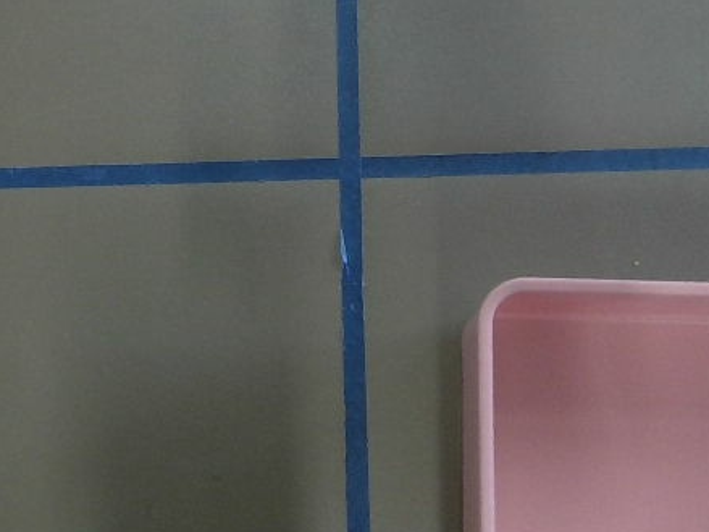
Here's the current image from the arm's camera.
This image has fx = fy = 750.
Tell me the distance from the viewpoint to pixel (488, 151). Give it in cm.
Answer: Seen from the camera, pixel (488, 151) lies at a depth of 34.8cm.
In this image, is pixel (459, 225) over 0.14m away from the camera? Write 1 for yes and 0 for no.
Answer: 1
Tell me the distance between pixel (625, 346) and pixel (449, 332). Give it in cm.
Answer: The direct distance between pixel (625, 346) and pixel (449, 332) works out to 7.7cm.
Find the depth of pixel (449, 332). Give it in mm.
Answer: Pixel (449, 332) is at a depth of 343mm.
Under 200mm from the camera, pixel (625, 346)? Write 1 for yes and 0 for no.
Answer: 0
